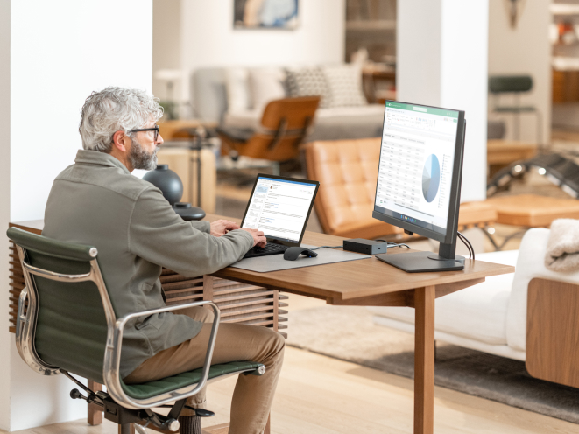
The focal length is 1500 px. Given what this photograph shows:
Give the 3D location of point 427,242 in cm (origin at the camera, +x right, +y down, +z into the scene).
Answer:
(107, 20, 1159)

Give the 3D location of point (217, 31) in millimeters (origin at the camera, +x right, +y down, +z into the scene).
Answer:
(-884, -2280, 18408)

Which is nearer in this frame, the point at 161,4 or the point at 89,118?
the point at 89,118

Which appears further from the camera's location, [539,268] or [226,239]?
[539,268]

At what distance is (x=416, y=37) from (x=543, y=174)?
1.74m

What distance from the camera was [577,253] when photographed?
5.39m

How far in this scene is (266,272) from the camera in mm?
3943

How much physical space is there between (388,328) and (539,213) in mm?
1583

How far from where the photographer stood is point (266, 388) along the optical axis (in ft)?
13.9

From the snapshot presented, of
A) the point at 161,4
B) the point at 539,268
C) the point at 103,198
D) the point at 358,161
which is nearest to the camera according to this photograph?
the point at 103,198

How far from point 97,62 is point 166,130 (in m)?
9.87

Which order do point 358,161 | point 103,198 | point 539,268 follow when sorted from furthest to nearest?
point 358,161 > point 539,268 > point 103,198

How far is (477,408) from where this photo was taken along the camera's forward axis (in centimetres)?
583

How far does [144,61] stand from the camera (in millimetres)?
5936

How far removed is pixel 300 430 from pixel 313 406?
0.44 m

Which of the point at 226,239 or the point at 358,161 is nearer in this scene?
the point at 226,239

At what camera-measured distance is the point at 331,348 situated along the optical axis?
23.7ft

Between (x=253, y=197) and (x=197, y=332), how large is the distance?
893 mm

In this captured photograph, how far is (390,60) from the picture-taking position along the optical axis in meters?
21.3

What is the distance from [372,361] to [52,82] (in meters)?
2.17

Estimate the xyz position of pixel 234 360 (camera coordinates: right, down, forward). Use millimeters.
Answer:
(-153, 396, 4137)

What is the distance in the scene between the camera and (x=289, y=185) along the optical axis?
15.3ft

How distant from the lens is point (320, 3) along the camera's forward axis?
2011 centimetres
